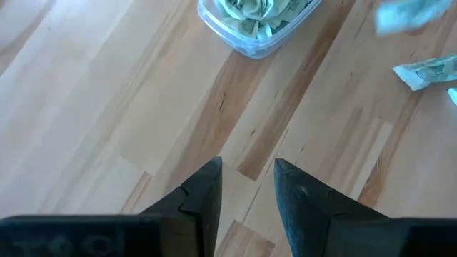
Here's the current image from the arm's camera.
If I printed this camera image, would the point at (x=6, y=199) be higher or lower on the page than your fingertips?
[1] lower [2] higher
[1]

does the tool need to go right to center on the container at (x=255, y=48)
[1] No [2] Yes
[2]

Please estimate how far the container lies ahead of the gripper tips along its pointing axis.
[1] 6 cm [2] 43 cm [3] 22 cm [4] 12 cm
[4]

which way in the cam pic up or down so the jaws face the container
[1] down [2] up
[2]

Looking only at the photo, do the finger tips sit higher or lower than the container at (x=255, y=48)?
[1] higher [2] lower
[2]

